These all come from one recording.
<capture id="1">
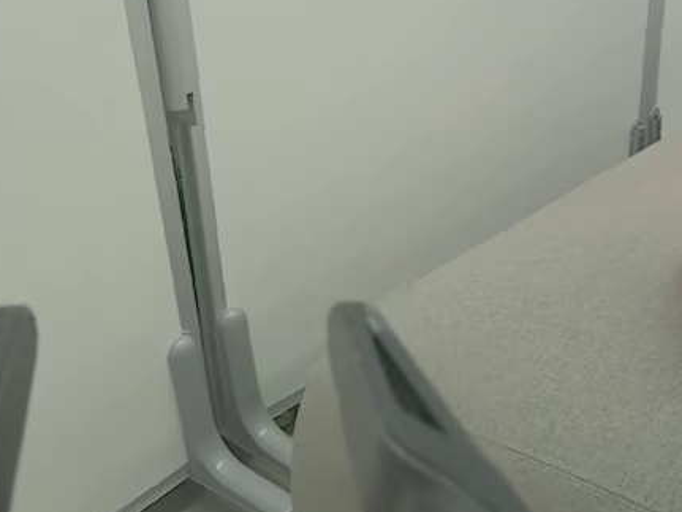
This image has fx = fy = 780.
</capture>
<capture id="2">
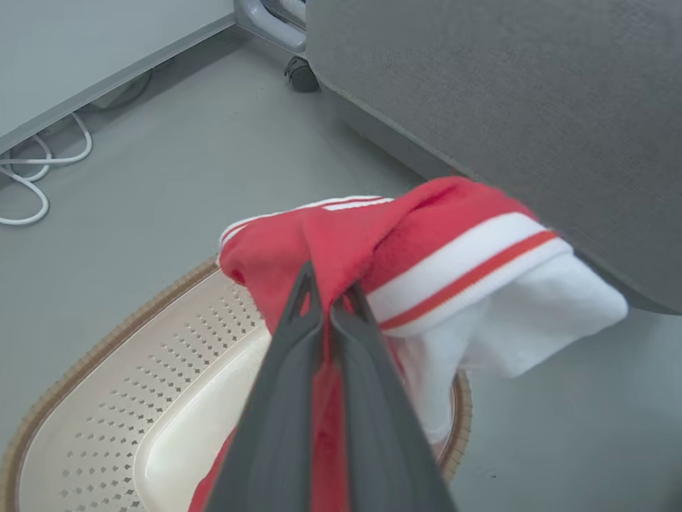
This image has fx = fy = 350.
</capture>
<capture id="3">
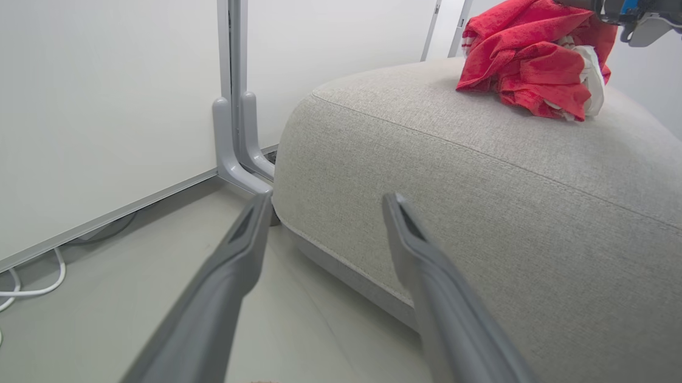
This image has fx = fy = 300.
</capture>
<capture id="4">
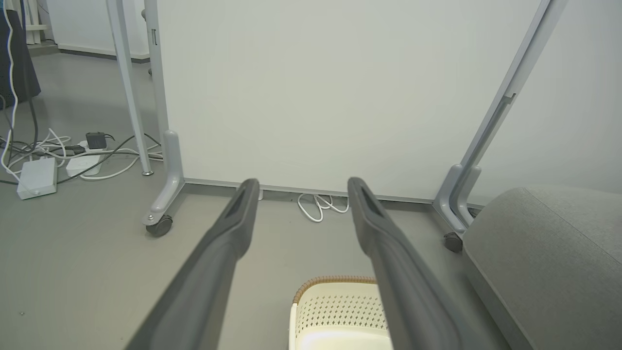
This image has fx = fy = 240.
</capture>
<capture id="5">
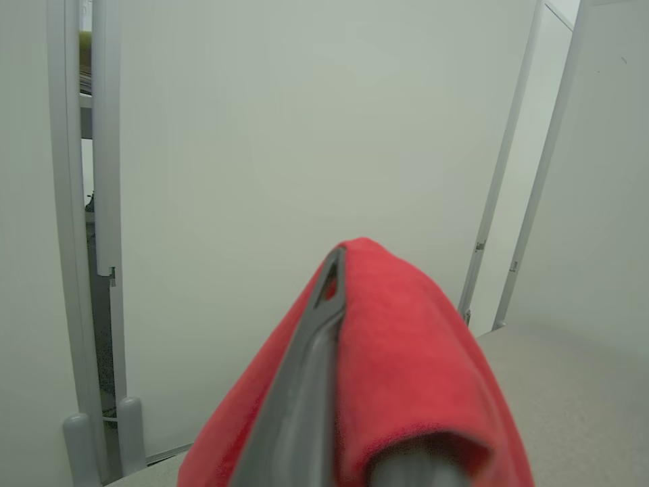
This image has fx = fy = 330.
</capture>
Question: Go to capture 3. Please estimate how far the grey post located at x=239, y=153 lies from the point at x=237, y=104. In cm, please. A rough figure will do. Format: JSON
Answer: {"value_cm": 12}

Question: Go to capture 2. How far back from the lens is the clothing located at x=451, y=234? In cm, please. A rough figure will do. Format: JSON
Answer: {"value_cm": 10}

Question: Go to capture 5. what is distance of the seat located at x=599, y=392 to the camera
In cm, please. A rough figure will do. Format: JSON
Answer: {"value_cm": 57}

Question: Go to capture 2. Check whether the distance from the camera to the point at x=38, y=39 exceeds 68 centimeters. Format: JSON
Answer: {"value": false}

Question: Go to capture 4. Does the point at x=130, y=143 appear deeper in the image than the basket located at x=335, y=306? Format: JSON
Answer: {"value": true}

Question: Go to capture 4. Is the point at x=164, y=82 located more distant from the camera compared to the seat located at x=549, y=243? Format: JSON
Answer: {"value": true}

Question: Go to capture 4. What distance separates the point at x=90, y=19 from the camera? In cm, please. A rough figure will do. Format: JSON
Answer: {"value_cm": 198}

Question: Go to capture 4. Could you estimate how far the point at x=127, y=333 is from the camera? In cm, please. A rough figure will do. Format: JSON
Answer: {"value_cm": 45}

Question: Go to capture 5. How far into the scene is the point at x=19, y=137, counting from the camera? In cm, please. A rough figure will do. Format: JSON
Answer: {"value_cm": 44}

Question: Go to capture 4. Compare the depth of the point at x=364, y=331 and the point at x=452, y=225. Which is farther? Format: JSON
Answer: {"value": "point at x=452, y=225"}

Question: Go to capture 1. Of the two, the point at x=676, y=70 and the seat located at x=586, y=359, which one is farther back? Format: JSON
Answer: {"value": "point at x=676, y=70"}

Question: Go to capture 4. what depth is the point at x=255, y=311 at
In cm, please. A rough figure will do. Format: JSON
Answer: {"value_cm": 53}

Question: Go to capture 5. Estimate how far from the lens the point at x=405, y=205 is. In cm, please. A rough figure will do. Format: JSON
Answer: {"value_cm": 85}

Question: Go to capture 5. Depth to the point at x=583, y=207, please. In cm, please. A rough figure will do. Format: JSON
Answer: {"value_cm": 84}

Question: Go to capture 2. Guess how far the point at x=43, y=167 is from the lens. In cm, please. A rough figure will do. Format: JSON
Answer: {"value_cm": 51}

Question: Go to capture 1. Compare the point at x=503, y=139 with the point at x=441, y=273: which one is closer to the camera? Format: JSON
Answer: {"value": "point at x=441, y=273"}

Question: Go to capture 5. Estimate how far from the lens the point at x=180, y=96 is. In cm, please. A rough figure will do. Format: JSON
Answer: {"value_cm": 51}

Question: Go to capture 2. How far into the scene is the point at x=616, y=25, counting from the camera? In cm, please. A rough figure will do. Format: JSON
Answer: {"value_cm": 22}

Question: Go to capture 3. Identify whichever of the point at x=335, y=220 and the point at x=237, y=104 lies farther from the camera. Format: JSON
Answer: {"value": "point at x=237, y=104"}

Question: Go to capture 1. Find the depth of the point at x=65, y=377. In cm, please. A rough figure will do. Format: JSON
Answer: {"value_cm": 74}

